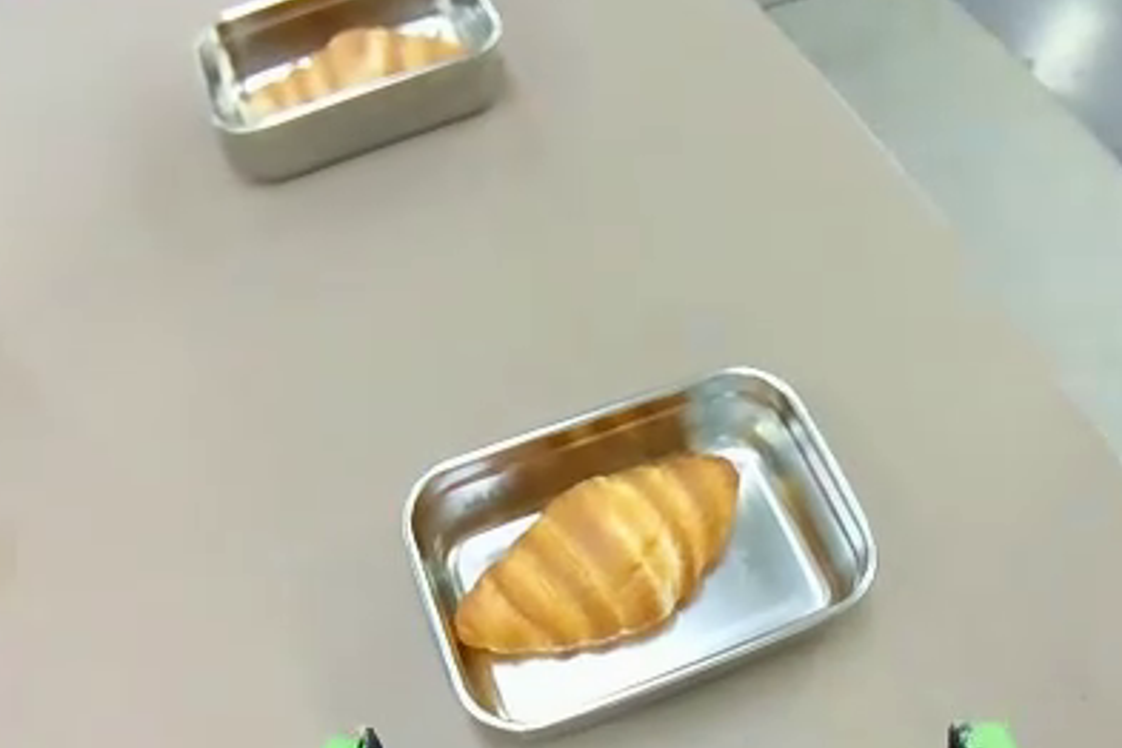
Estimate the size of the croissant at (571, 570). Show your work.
Real size ≈ 12.9 cm
Edge pixels: (459, 608), (733, 517)
Size in pixels = sqrt((733 - 459)^2 + (608 - 517)^2) = 289 px
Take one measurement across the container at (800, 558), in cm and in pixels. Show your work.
Real size ≈ 19.3 cm
Edge pixels: (428, 620), (845, 481)
Size in pixels = sqrt((845 - 428)^2 + (620 - 481)^2) = 440 px
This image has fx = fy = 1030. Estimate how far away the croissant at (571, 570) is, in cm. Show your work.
Depth = focal length * real size / size in pixels = 1030 * 12.9 / 289 = 46.0 cm
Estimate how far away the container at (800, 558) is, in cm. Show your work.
Depth = focal length * real size / size in pixels = 1030 * 19.3 / 440 = 45.2 cm
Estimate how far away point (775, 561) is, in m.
0.479
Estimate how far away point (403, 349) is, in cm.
54.8
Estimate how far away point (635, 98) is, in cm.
64.0
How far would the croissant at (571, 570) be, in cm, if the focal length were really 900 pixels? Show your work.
Depth = focal length * real size / size in pixels = 900 * 12.9 / 289 = 40.2 cm
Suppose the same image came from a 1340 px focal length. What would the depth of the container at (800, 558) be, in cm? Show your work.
Depth = focal length * real size / size in pixels = 1340 * 19.3 / 440 = 58.8 cm
